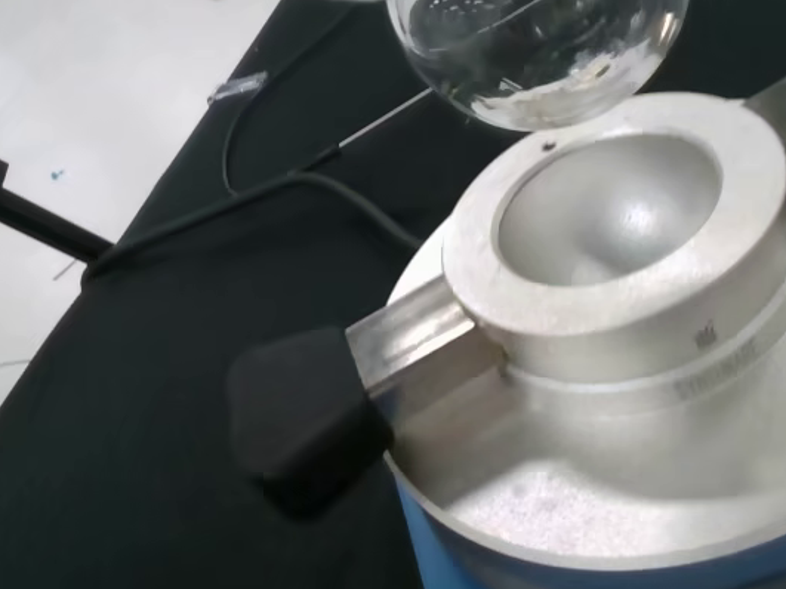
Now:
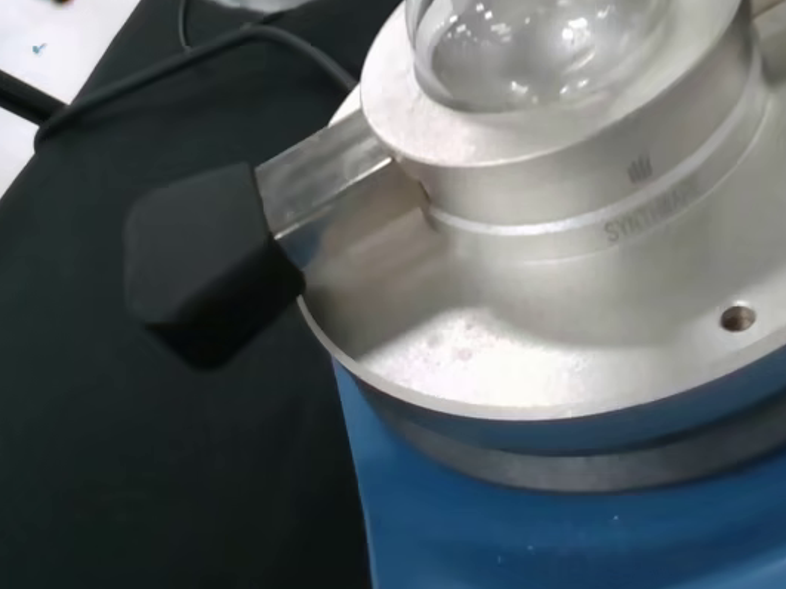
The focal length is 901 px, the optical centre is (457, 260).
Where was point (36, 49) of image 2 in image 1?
[55, 175]
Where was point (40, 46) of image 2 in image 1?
[59, 172]
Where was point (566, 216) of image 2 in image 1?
[639, 376]
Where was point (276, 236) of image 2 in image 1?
[371, 393]
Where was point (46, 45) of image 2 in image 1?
[65, 171]
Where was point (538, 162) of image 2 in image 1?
[615, 330]
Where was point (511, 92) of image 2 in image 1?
[586, 267]
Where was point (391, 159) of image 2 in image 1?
[474, 323]
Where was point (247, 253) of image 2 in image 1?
[347, 411]
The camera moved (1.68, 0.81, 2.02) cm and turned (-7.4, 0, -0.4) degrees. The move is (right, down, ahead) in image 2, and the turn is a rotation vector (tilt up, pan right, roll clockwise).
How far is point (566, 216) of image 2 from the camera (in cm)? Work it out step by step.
Same point in image 1: (639, 376)
Lens distortion: small
With the camera's turn undone = (639, 376) rotated by (7.4, 0, 0.4) degrees = (637, 260)
Disparity in x = 637 − 566 = 71 px
Pixels from centre = 637 − 457 = 180 px
Depth = (focal length × move right − pixels from centre × move ahead) / disparity = (901 × 1.68 − 180 × 2.02) / 71 = (1513.68 − 363.6) / 71 = 1150.08 / 71 = 16.2 cm
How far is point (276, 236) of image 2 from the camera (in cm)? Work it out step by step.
Same point in image 1: (371, 393)
Lens distortion: small
With the camera's turn undone = (371, 393) rotated by (7.4, 0, 0.4) degrees = (371, 275)
Disparity in x = 371 − 276 = 95 px
Pixels from centre = 371 − 457 = -86 px
Depth = (focal length × move right − pixels from centre × move ahead) / disparity = (901 × 1.68 − (-86) × 2.02) / 95 = (1513.68 − (-173.72)) / 95 = 1687.4 / 95 = 17.8 cm
